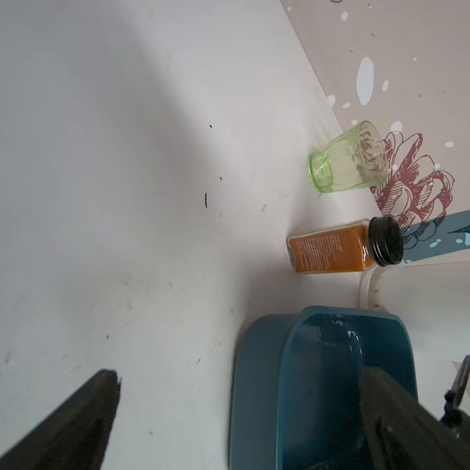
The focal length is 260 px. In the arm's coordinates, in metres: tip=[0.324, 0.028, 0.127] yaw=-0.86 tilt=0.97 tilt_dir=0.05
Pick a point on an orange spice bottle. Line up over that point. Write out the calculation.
Orange spice bottle: pixel (358, 245)
Going straight down, the gripper lands at: (127, 341)
Error right in the picture ~ 0.173 m
Error up in the picture ~ 0.071 m
Picture right, in the arm's axes = (cos(yaw), sin(yaw)) = (cos(-0.86), sin(-0.86)) = (0.652, -0.758)
Picture up, in the arm's axes = (-sin(yaw), cos(yaw)) = (0.758, 0.652)
Move = error right * picture right + error up * picture up = 0.173 * (0.652, -0.758) + 0.071 * (0.758, 0.652) = (0.167, -0.085) m
Goal = tip + move = (0.324, 0.028) + (0.167, -0.085) = (0.491, -0.057) m
Length of the move = sqrt(0.167**2 + (-0.085)**2) = 0.187 m
Lined up before the move (within 0.02 m)? 0.187 >= 0.02, so no
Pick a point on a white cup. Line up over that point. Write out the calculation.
White cup: pixel (458, 304)
Going straight down, the gripper lands at: (127, 341)
Error right in the picture ~ 0.321 m
Error up in the picture ~ 0.019 m
Picture right, in the arm's axes = (cos(yaw), sin(yaw)) = (cos(-0.86), sin(-0.86)) = (0.652, -0.758)
Picture up, in the arm's axes = (-sin(yaw), cos(yaw)) = (0.758, 0.652)
Move = error right * picture right + error up * picture up = 0.321 * (0.652, -0.758) + 0.019 * (0.758, 0.652) = (0.224, -0.231) m
Goal = tip + move = (0.324, 0.028) + (0.224, -0.231) = (0.548, -0.203) m
Length of the move = sqrt(0.224**2 + (-0.231)**2) = 0.322 m
Lined up before the move (within 0.02 m)? 0.322 >= 0.02, so no
